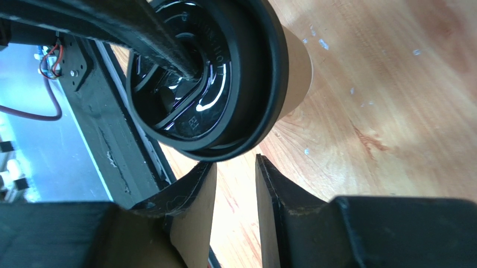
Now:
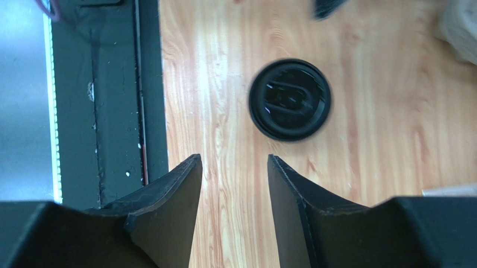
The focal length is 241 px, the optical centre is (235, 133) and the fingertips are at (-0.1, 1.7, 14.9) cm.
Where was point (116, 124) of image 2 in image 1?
[138, 179]
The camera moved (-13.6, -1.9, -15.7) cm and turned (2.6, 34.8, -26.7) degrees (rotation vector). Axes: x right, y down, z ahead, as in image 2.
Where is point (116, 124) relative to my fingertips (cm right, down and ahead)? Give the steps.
Same point in image 1: (138, 179)
Lens distortion: small
Without the rotation = (138, 179) rotated by (-2.6, -34.8, 26.7) degrees = (-155, 92)
Disparity in x = -155 − 116 = -271 px
Pixels from centre = -155 − 235 = -390 px
Depth = (focal length × move right − pixels from centre × move ahead) ÷ disparity = (241 × (-13.6) − (-390) × (-15.7)) ÷ (-271) = (-3277.6 − 6123) ÷ (-271) = -9400.6 ÷ (-271) = 34.7 cm
Right of the camera = (x − centre x) × depth ÷ focal length = (116 − 235) × 34.7 ÷ 241 = -17.1 cm
Down from the camera = (y − centre y) × depth ÷ focal length = (124 − 133) × 34.7 ÷ 241 = -1.3 cm
From the fingertips = (right, down, depth) − fingertips = (-17.1, -1.3, 34.7) − (-0.1, 1.7, 14.9) = (-17.0, -3.0, 19.8) cm
Between the fingers? no
